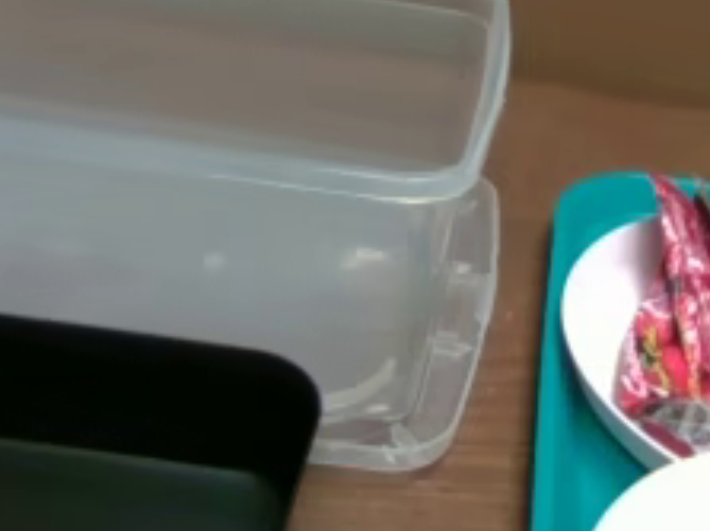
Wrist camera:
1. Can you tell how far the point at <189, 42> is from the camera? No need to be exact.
0.47 m.
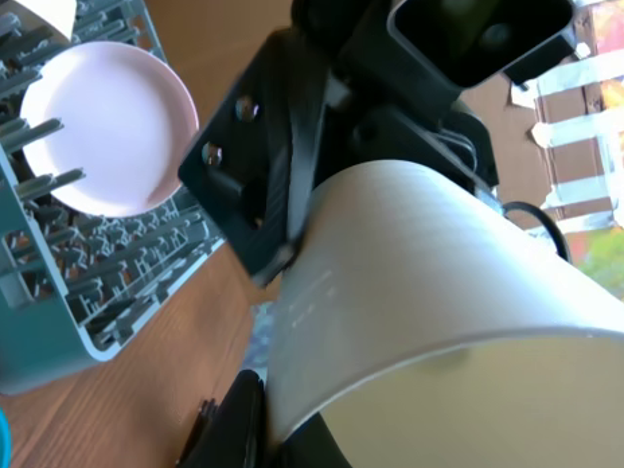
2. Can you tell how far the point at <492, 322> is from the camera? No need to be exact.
0.06 m.
